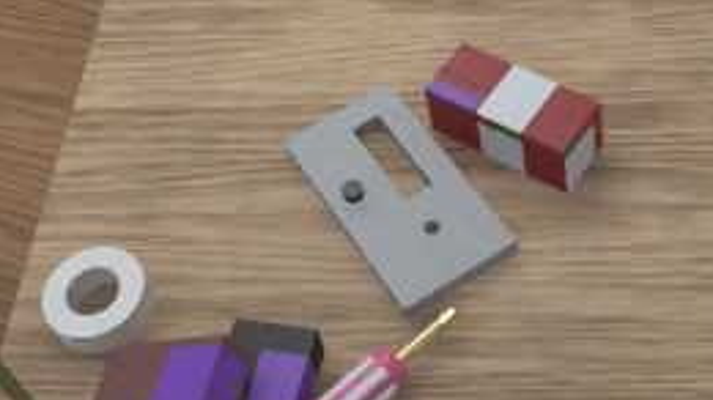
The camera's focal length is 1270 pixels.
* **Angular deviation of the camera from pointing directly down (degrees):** 36°
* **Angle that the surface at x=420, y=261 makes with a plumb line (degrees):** 90°
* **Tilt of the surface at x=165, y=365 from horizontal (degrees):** 24°
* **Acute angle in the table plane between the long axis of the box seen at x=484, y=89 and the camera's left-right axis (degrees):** 37°
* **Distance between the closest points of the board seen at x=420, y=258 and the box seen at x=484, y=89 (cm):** 0.6cm
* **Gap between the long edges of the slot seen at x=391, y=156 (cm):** 1.9cm
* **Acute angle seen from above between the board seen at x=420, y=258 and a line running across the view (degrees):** 60°
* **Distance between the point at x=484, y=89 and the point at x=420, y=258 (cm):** 10.8cm
